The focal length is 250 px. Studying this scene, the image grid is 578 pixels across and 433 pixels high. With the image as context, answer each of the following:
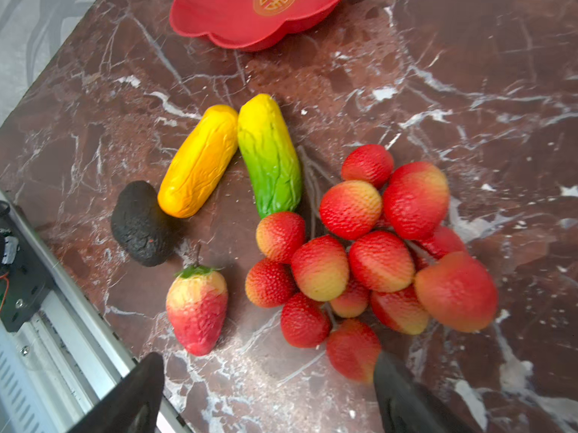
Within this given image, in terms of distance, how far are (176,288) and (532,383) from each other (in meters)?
0.25

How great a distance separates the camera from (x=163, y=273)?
25.7 centimetres

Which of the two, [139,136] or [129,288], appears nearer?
[129,288]

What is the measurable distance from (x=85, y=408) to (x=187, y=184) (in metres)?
0.23

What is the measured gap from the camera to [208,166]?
0.25 m

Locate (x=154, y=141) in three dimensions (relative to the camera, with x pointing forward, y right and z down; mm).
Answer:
(311, -172, -90)

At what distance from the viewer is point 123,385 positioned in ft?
0.23

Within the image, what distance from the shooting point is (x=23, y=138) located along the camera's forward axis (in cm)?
37.8

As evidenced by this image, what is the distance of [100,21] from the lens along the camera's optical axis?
41.7cm

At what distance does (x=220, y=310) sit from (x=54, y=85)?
18.86 inches

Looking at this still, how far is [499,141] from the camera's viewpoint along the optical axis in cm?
22.6

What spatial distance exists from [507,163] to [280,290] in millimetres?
203

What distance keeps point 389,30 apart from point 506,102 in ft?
0.42

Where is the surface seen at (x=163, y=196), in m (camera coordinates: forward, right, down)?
(0.234, -0.120, -0.018)

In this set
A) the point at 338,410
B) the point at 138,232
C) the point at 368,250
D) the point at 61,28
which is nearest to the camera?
the point at 368,250

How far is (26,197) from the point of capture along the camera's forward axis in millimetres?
338

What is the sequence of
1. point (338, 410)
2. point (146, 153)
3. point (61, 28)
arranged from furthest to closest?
point (61, 28) → point (146, 153) → point (338, 410)

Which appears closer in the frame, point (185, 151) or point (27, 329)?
point (185, 151)

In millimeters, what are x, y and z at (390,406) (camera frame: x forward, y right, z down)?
(85, 32, 57)

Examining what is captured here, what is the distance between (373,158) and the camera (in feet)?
0.68

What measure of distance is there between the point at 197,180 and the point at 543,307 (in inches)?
11.09

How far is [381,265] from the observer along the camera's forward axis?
0.16 meters

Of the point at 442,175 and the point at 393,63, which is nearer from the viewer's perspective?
the point at 442,175
